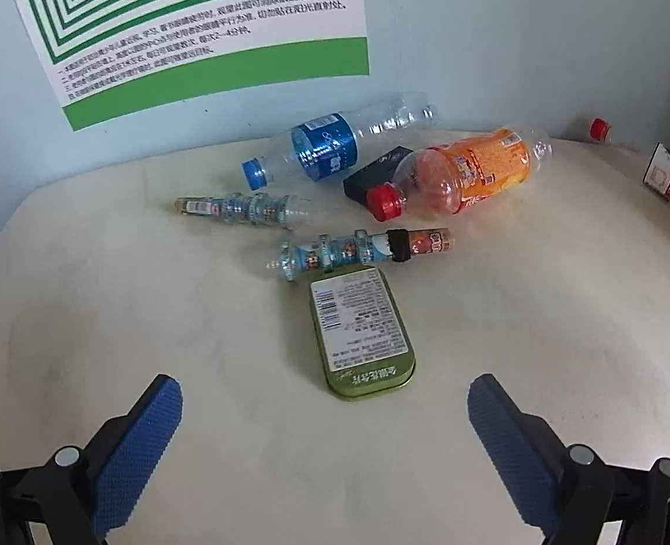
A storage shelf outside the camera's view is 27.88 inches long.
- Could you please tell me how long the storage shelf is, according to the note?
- The storage shelf is 27.88 inches long.
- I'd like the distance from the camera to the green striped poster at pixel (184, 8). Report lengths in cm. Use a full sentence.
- The depth of the green striped poster at pixel (184, 8) is 32.3 cm.
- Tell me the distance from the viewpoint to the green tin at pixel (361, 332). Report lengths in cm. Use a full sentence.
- The picture puts the green tin at pixel (361, 332) at a depth of 22.7 cm.
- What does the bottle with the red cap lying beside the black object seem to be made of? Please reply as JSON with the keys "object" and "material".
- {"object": "bottle with the red cap", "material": "clear plastic"}
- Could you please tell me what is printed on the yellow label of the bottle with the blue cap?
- The label on the bottle with the blue cap is actually blue, with white printing on it.
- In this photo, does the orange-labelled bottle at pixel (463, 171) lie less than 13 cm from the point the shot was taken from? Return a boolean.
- false
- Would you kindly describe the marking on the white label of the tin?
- The white label has a black barcode and lines of small dark printed text.
